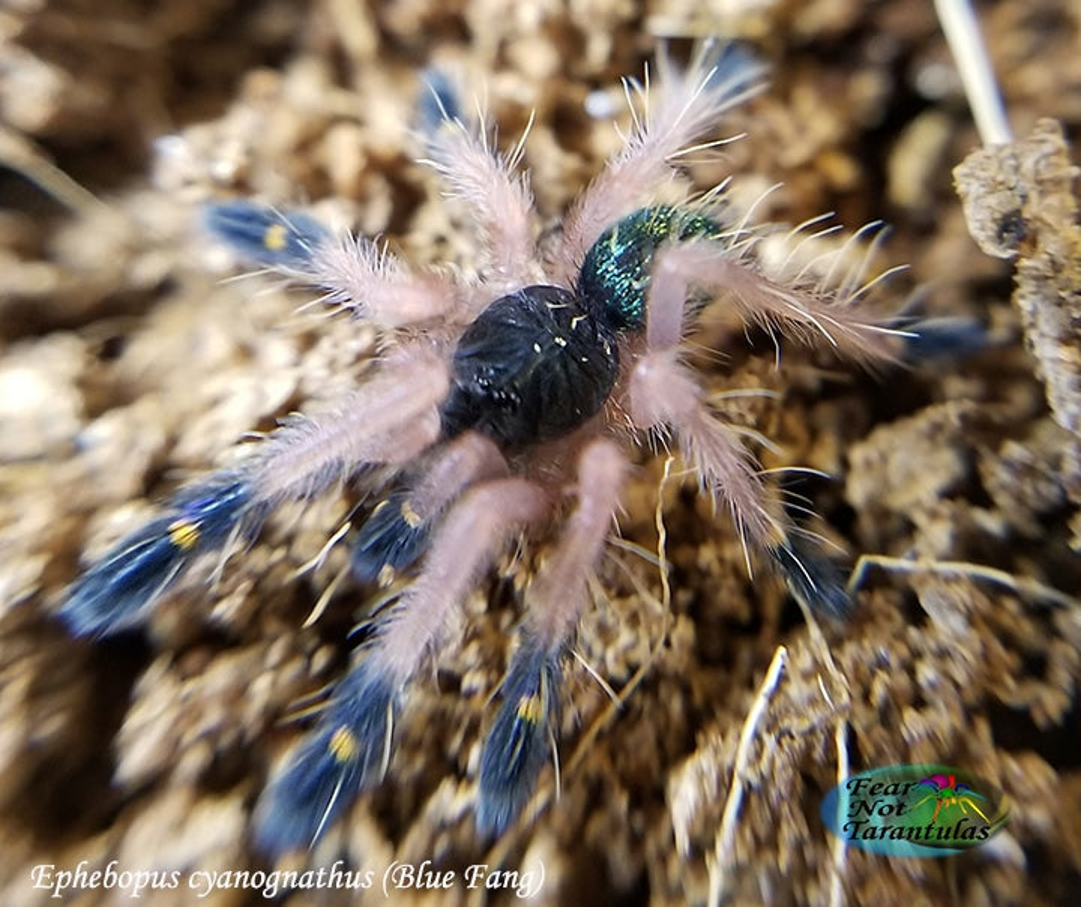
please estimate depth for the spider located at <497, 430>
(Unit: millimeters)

31

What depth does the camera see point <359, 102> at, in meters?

0.036

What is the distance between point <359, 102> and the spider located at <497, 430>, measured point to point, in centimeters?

1.2

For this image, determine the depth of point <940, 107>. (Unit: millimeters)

34

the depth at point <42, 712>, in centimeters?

2.7

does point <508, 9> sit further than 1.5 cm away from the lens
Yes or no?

Yes.

